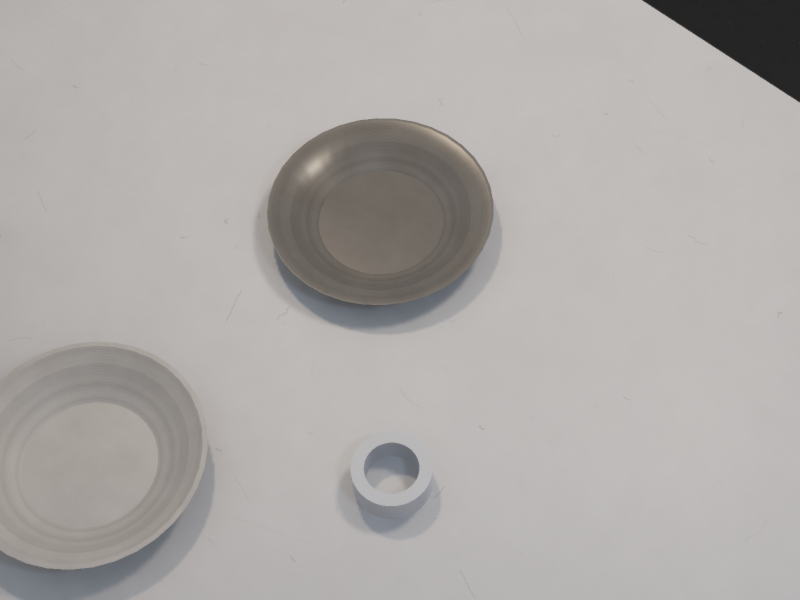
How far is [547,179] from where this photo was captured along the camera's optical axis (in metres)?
0.938

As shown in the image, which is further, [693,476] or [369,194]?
[369,194]

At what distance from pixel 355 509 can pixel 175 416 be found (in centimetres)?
12.1

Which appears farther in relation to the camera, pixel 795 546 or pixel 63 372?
pixel 63 372

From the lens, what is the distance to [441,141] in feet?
3.065

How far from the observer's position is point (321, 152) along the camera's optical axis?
93.5 cm

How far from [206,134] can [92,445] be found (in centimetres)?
23.9

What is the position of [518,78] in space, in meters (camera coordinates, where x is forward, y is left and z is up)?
(0.983, -0.082, 0.153)

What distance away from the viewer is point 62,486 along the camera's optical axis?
0.830 metres

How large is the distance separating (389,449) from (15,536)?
0.713 ft

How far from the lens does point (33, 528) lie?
2.660ft

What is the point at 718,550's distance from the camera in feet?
2.631

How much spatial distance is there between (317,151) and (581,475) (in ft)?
0.910

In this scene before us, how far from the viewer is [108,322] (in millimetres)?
891

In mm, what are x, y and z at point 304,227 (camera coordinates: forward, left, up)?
(913, 61, 47)

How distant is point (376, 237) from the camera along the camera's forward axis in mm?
913

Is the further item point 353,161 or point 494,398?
point 353,161

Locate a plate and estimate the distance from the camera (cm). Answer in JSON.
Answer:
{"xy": [95, 454], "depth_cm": 84.0}
